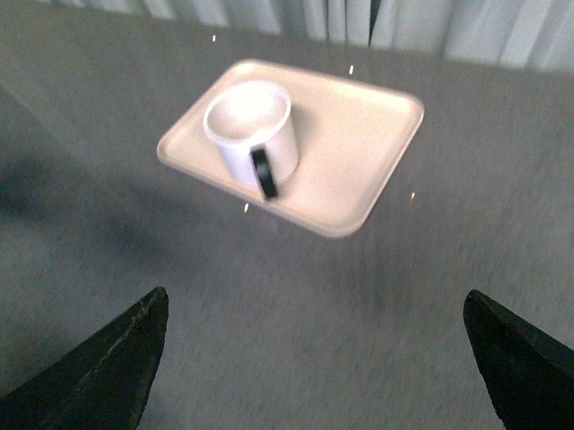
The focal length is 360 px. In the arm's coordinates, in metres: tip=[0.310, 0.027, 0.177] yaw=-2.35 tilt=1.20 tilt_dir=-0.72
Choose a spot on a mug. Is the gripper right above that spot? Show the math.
Mug: pixel (247, 121)
Where the gripper would land: (336, 427)
Error right in the picture ~ -0.081 m
Error up in the picture ~ 0.310 m
Picture right, in the arm's axes = (cos(yaw), sin(yaw)) = (cos(-2.35), sin(-2.35)) = (-0.703, -0.711)
Picture up, in the arm's axes = (-sin(yaw), cos(yaw)) = (0.711, -0.703)
Move = error right * picture right + error up * picture up = -0.081 * (-0.703, -0.711) + 0.310 * (0.711, -0.703) = (0.277, -0.160) m
New position = tip + move = (0.310, 0.027) + (0.277, -0.160) = (0.587, -0.133) m
Length of the move = sqrt(0.277**2 + (-0.160)**2) = 0.320 m
Lined up (within 0.02 m)? 0.320 >= 0.02, so no
